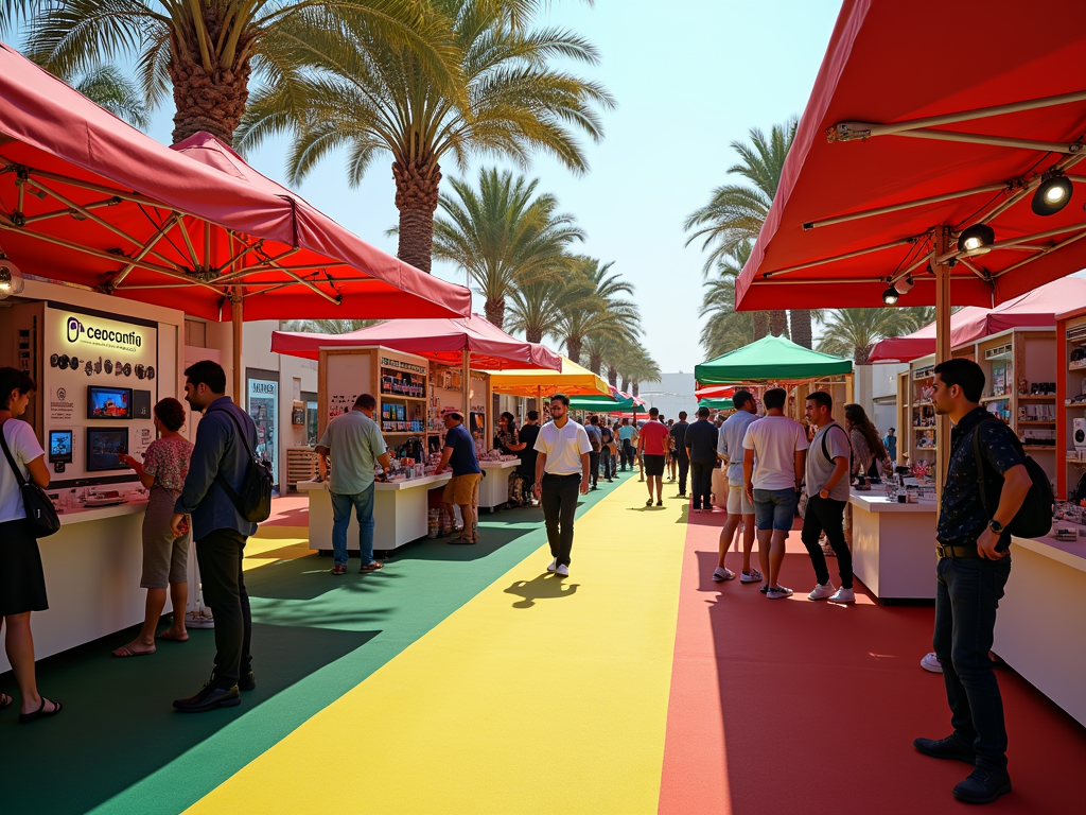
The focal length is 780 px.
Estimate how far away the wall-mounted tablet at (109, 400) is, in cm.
651.6
